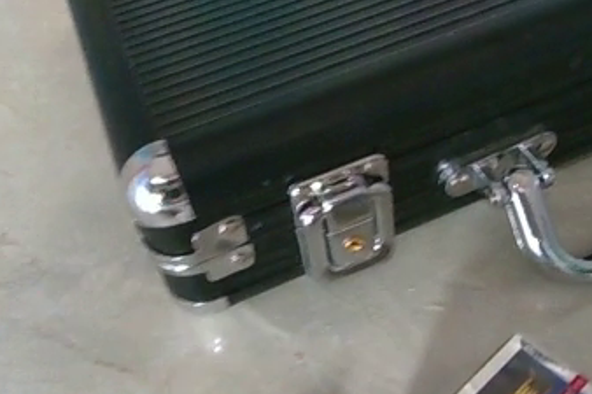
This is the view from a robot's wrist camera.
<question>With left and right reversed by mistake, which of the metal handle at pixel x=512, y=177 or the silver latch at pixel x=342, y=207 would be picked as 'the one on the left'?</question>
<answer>the metal handle</answer>
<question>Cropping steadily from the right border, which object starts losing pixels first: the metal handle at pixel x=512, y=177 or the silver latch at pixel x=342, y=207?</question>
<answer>the metal handle</answer>
